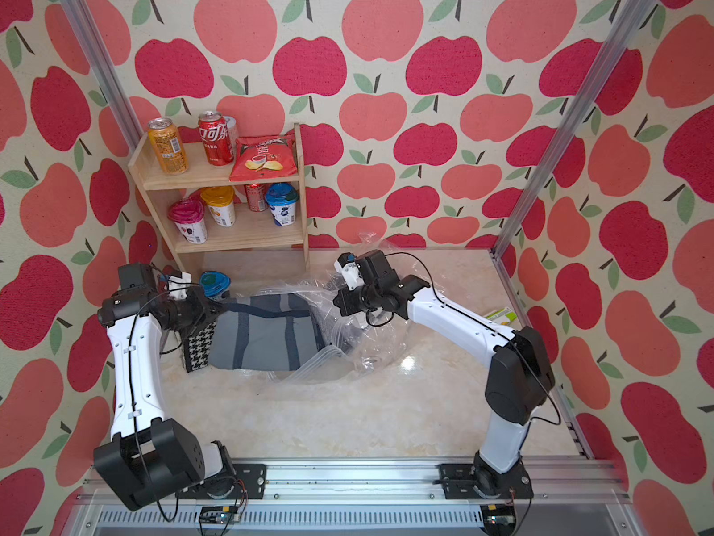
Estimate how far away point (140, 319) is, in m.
0.50
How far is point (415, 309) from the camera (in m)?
0.61
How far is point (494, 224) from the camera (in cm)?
119.4
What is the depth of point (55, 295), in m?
0.66
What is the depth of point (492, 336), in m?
0.51
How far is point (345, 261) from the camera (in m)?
0.79
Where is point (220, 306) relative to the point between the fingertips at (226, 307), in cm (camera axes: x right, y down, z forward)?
-0.8, -0.5, -1.6
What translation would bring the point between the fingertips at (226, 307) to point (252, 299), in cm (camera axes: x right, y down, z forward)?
5.2, -1.6, 4.8
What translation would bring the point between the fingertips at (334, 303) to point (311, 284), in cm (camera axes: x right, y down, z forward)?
-6.1, -5.0, 1.4
